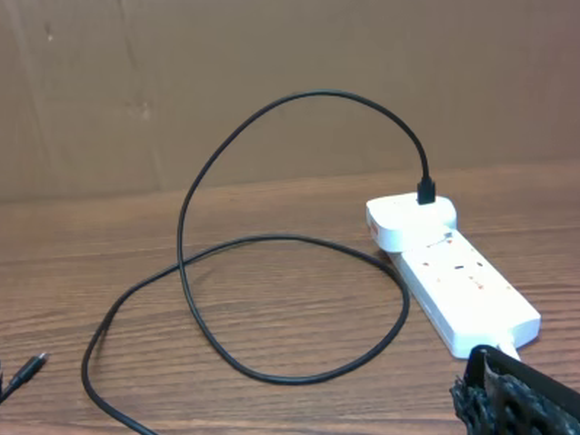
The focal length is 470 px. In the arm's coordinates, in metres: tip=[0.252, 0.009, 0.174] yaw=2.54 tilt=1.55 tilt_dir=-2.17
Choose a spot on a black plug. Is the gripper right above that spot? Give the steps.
Black plug: at (428, 197)
Where the gripper would land: below the image
Offset right in the image: about 0.150 m
Offset up in the image: about 0.299 m
Image right, in the arm's axes = (cos(yaw), sin(yaw)) = (cos(2.54), sin(2.54)) = (-0.824, 0.566)
Image up, in the arm's axes = (-sin(yaw), cos(yaw)) = (-0.566, -0.824)
Move = offset right * image right + offset up * image up = 0.150 * (-0.824, 0.566) + 0.299 * (-0.566, -0.824) = (-0.293, -0.161) m
Goal = tip + move = (0.252, 0.009) + (-0.293, -0.161) = (-0.041, -0.152) m
Length of the move = sqrt((-0.293)^2 + (-0.161)^2) = 0.334 m
Lined up (within 0.02 m)? 0.334 >= 0.02, so no
